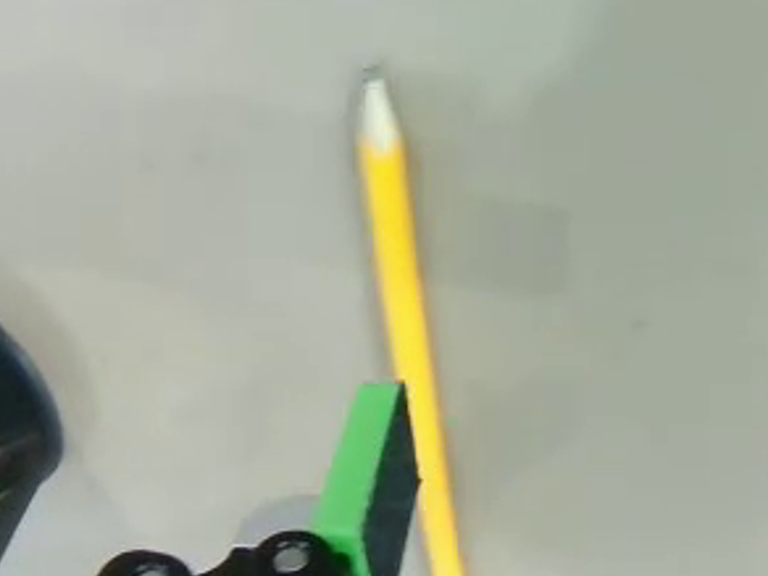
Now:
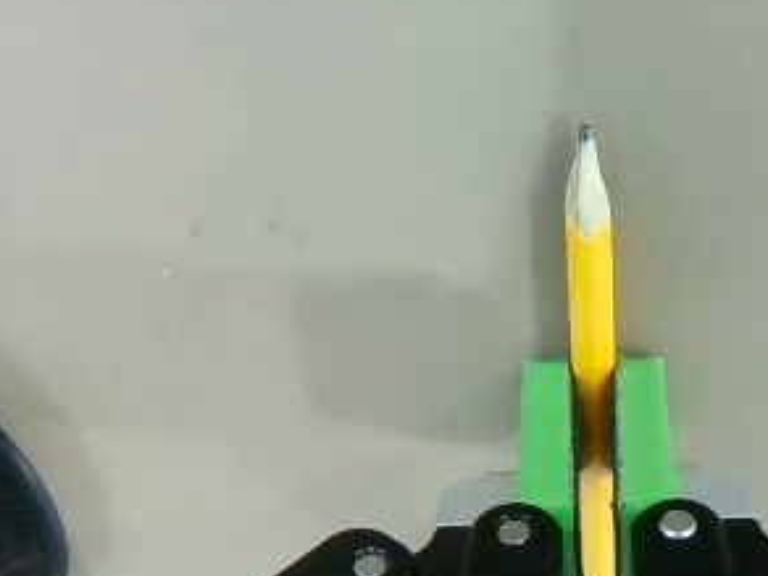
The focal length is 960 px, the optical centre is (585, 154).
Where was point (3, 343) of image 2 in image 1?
[7, 260]
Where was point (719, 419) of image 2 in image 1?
[576, 322]
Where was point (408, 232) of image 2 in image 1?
[314, 167]
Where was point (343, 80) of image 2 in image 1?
[256, 49]
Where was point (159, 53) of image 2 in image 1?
[116, 31]
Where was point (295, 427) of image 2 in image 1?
[238, 323]
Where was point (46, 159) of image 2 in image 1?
[34, 113]
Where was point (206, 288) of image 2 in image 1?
[162, 212]
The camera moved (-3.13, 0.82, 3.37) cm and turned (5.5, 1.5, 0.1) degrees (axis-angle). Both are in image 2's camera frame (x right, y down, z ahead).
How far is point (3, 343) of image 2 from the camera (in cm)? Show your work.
Same point in image 1: (7, 260)
Lens distortion: too large to triangulate
Depth: about 16.1 cm
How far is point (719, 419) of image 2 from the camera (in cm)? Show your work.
Same point in image 1: (576, 322)
Lens distortion: too large to triangulate
Depth: about 16.7 cm
